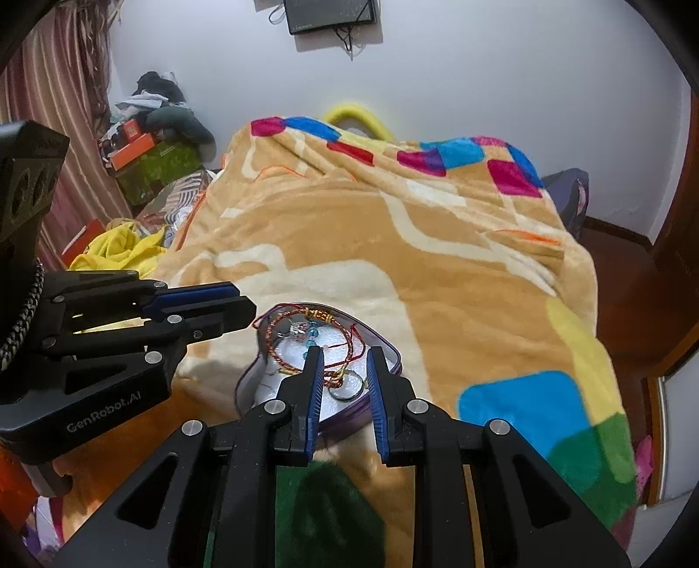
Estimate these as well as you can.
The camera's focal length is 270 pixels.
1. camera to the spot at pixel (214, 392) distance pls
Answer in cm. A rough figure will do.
17
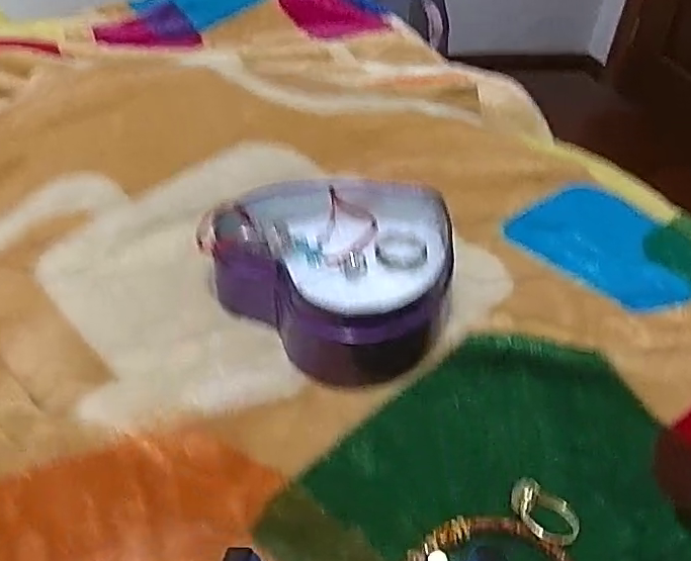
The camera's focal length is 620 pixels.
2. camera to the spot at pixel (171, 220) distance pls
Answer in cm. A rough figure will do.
29
